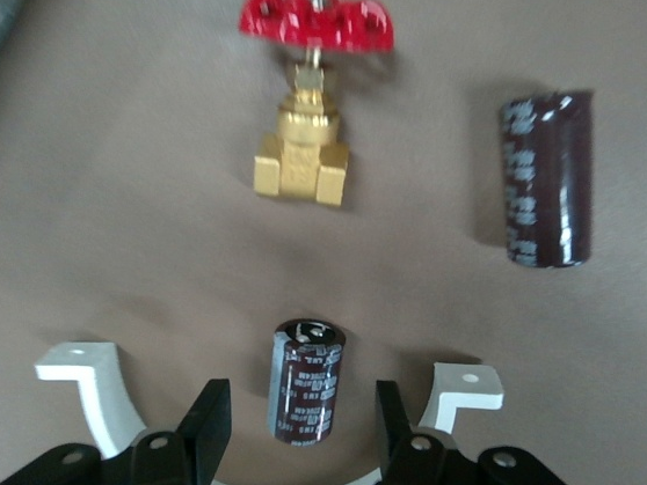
- farther object (the small electrolytic capacitor at column 307, row 379 | the spot at pixel column 103, row 342): The spot at pixel column 103, row 342.
- the spot at pixel column 161, row 98 → the small electrolytic capacitor at column 307, row 379 length: 0.130 m.
- distance from the spot at pixel column 103, row 342 to the spot at pixel column 511, row 218: 0.193 m.
